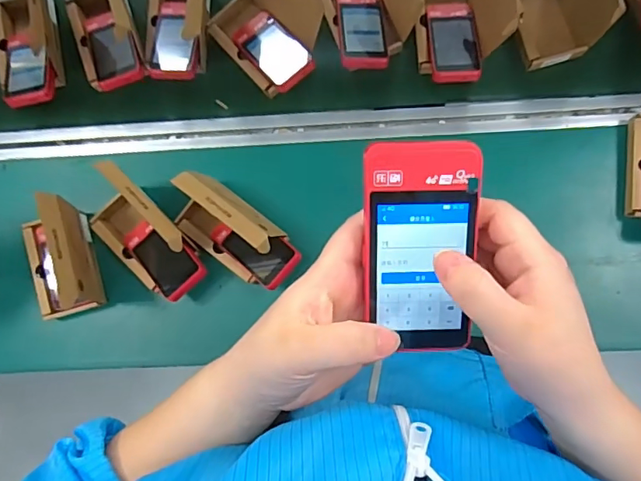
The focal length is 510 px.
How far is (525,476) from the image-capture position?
0.262 m

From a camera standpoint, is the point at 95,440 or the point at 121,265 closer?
the point at 95,440

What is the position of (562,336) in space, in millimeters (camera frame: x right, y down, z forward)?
(125, 50, 255)

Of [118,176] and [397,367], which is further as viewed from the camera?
[118,176]

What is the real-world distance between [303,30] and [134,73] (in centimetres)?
24.1

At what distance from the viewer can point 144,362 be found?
2.344 ft

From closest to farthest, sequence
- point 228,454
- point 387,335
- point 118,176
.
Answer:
1. point 387,335
2. point 228,454
3. point 118,176

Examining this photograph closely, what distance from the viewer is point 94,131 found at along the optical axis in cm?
77.8

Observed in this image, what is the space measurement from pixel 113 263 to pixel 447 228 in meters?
0.550

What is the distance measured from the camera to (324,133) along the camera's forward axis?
0.736 m

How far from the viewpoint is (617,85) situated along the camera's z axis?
2.390 ft

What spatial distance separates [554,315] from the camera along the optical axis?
0.841ft

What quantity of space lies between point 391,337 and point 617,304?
0.514 metres

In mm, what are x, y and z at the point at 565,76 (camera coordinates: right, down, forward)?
(354, -235, 731)

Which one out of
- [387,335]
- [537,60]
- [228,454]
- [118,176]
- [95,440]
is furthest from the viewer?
[537,60]

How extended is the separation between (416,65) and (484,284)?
1.804 ft

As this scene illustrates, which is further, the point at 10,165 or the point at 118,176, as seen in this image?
the point at 10,165

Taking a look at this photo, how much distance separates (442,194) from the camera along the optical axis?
10.74 inches

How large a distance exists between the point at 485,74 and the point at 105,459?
65.5 centimetres

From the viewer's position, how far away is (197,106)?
770mm

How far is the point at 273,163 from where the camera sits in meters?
0.742

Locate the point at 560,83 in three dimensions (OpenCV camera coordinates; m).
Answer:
(0.349, -0.226, 0.734)

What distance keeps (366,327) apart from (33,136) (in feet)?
2.315
